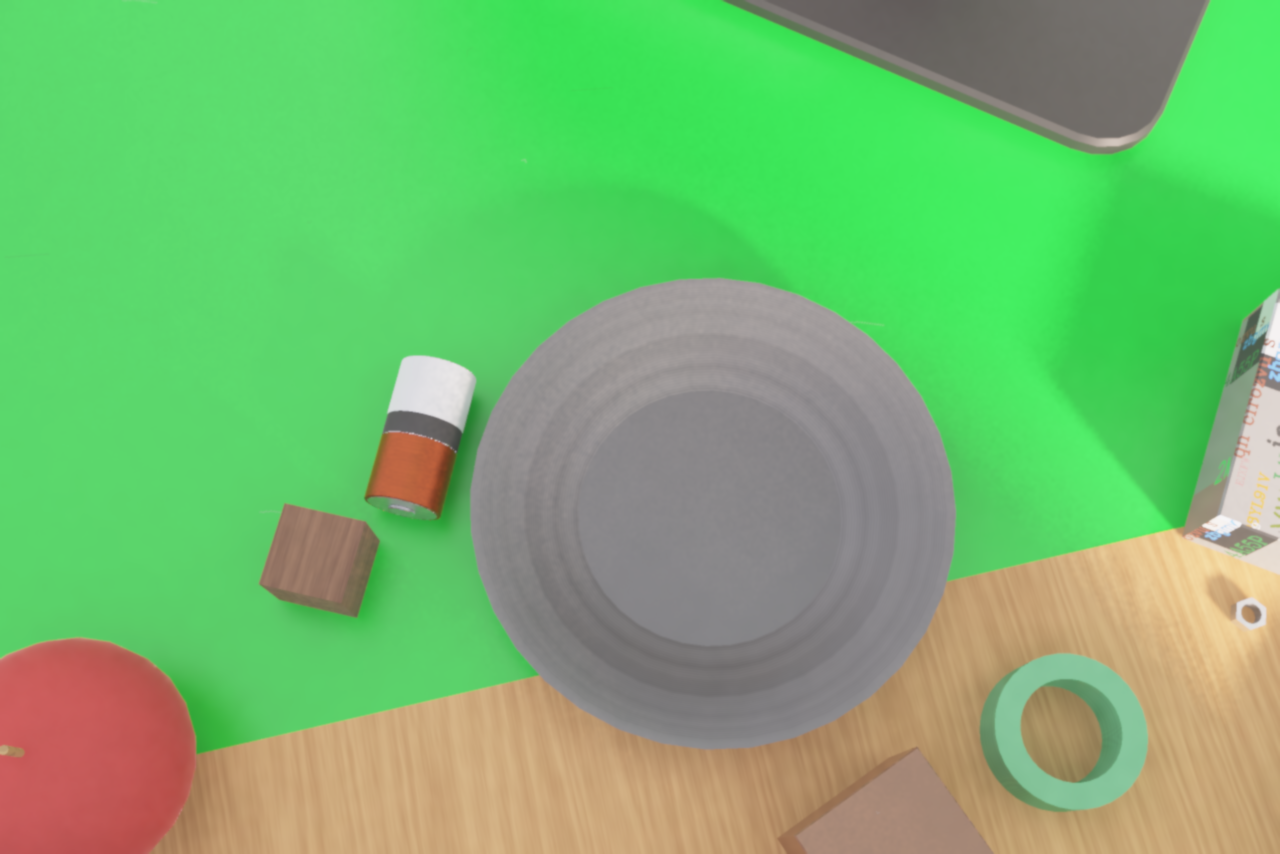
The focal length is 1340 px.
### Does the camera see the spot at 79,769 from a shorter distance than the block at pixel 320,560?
yes

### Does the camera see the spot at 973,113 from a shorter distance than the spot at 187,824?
no

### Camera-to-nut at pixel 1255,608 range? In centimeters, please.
45.0 cm

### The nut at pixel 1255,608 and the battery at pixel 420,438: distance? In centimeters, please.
28.4 cm

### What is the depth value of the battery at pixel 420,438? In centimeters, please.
44.0 cm

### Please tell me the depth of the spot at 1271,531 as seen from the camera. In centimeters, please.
43.0 cm

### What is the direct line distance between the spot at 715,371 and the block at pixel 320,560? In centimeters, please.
14.8 cm

